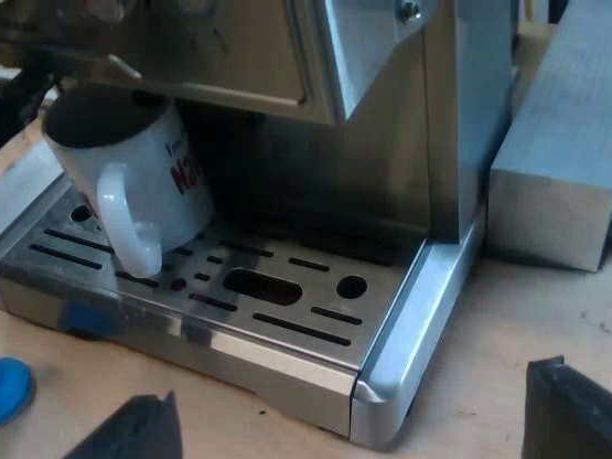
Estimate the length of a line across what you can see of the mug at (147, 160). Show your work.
Physical size ≈ 7.5 cm
Edge pixels: (85, 199), (186, 137)
Size in the image = sqrt((186 - 85)^2 + (199 - 137)^2) = 119 px
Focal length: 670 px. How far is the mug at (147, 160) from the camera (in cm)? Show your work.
Depth = focal length * physical size / size in the image = 670 * 7.5 / 119 = 42.2 cm
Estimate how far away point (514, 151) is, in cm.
44.4
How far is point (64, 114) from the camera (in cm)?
42.3
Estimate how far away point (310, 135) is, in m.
0.419
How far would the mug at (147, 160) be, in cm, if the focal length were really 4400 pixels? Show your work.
Depth = focal length * physical size / size in the image = 4400 * 7.5 / 119 = 277.3 cm
